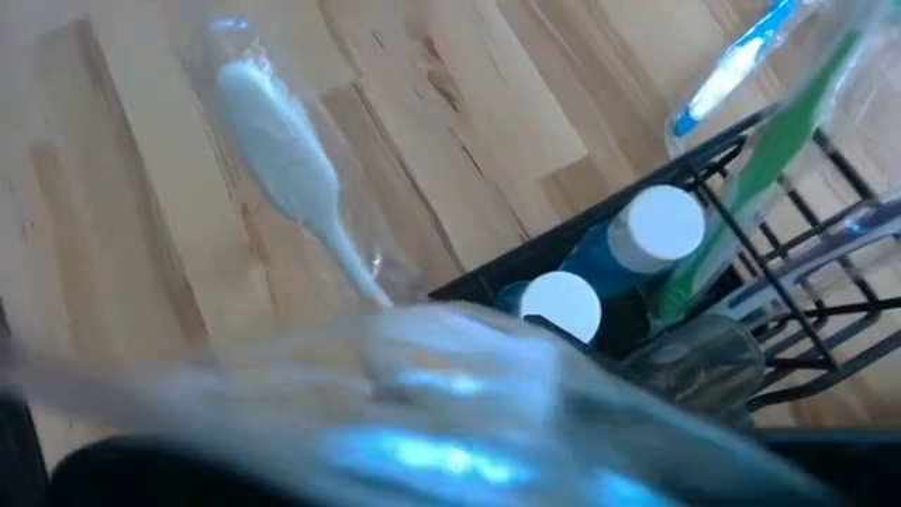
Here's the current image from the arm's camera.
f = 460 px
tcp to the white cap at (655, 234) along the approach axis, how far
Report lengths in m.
0.026 m
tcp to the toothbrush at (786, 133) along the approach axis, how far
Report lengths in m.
0.042 m
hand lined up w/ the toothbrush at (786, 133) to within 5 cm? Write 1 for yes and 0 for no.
0
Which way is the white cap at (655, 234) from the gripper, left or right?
Right
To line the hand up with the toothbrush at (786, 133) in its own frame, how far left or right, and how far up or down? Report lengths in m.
0.086 m to the right, 0.042 m up
